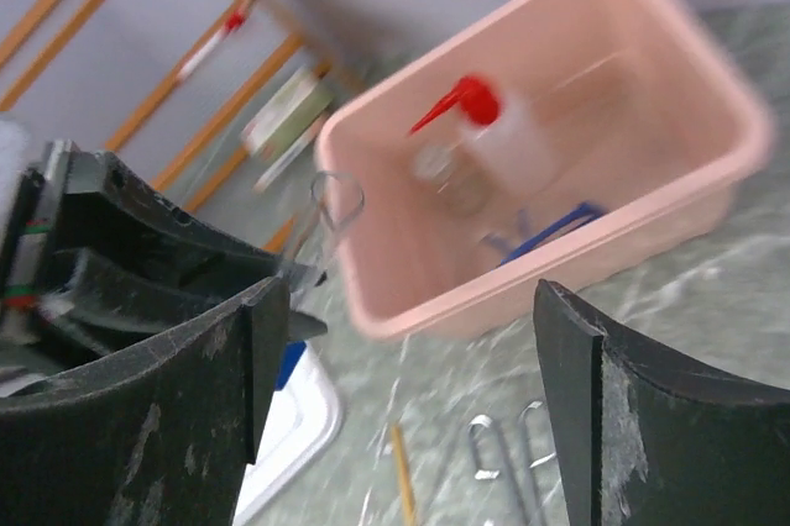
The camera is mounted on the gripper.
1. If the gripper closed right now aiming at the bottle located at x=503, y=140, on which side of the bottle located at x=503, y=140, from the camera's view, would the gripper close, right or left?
Left
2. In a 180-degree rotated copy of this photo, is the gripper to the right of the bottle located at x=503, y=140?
Yes
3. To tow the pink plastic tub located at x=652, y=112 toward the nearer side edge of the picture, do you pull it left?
No
